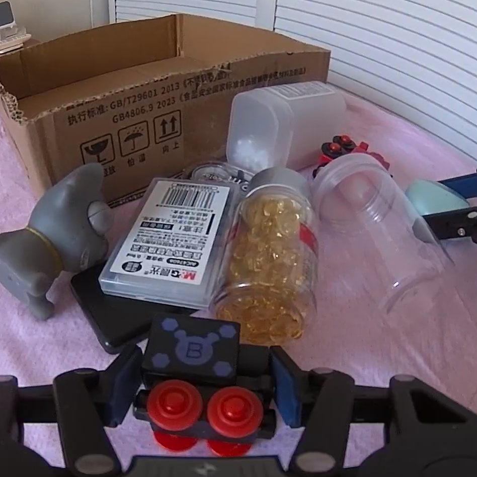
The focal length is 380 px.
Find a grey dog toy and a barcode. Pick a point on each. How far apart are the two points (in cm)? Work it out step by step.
Grey dog toy: at (49, 249), depth ~ 16.8 cm
Barcode: at (190, 195), depth ~ 21.5 cm
Difference in the image plane ~ 7.4 cm
Depth difference = 21.5 - 16.8 = 4.7 cm
Straight-line distance = sqrt(difference in the image plane**2 + depth difference**2) = sqrt(7.4**2 + 4.7**2) = 8.8 cm
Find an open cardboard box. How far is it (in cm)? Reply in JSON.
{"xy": [159, 93], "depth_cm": 20.5}
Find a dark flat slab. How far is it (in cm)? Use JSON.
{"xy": [119, 314], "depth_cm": 17.4}
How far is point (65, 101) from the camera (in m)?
0.345
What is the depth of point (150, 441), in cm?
14.1
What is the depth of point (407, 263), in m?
0.156
